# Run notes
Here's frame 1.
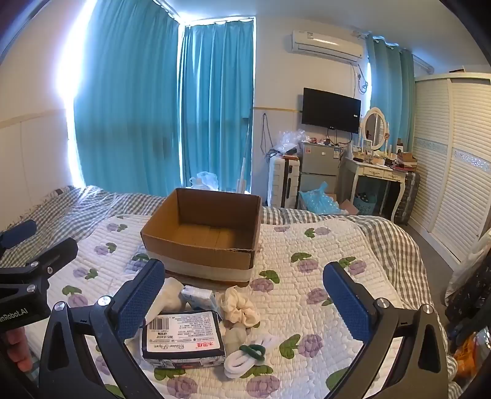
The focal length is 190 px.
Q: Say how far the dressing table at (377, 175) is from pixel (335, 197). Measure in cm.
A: approx. 55.6 centimetres
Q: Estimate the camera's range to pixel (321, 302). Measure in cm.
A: approx. 30.5 centimetres
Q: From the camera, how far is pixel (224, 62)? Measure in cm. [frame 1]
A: approx. 177.5 centimetres
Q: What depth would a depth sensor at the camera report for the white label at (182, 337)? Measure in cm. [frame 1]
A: approx. 19.8 centimetres
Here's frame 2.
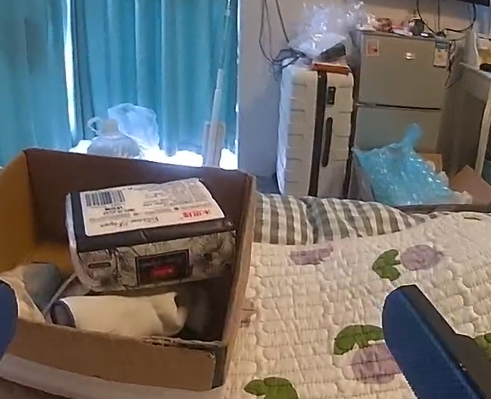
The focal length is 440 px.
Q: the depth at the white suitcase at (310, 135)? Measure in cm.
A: approx. 177.1 centimetres
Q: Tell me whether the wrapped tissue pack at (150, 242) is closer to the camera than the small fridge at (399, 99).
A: yes
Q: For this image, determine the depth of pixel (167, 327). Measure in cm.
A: approx. 30.6 centimetres
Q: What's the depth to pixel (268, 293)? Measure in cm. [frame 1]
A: approx. 34.4 centimetres
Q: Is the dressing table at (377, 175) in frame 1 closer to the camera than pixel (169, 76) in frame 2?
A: yes
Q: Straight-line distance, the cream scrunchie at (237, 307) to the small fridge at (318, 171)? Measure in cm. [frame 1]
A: approx. 173.4 centimetres
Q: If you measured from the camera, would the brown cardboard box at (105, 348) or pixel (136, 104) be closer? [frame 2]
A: the brown cardboard box at (105, 348)
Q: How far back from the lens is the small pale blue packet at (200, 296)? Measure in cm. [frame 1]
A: approx. 25.7 centimetres
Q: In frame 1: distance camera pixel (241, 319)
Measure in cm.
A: approx. 27.5 centimetres
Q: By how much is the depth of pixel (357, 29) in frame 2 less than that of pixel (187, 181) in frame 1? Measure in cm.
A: 70.4 centimetres
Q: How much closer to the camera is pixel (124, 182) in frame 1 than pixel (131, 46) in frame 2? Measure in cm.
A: 79.0 centimetres
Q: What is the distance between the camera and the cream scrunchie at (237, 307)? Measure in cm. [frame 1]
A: approx. 29.0 centimetres
